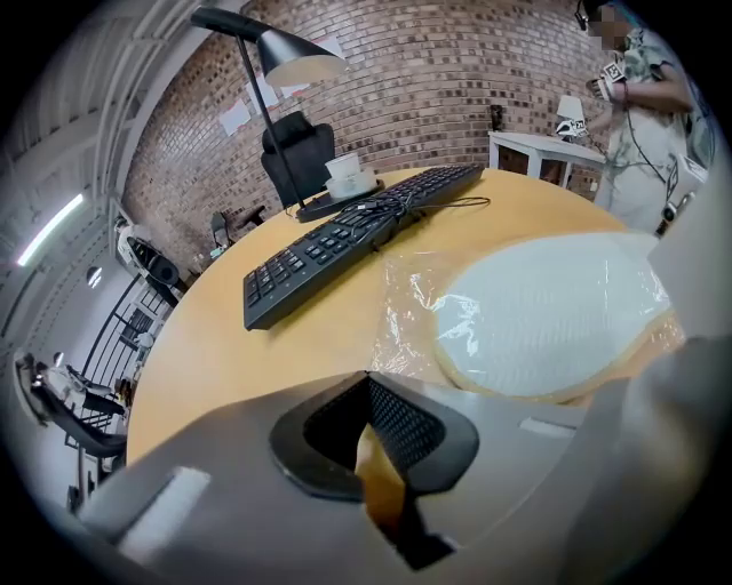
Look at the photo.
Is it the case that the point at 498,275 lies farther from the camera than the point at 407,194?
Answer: No
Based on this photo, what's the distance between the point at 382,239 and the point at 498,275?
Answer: 0.132 meters
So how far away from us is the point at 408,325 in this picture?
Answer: 0.136 meters
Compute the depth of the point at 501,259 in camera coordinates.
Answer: 0.141 meters
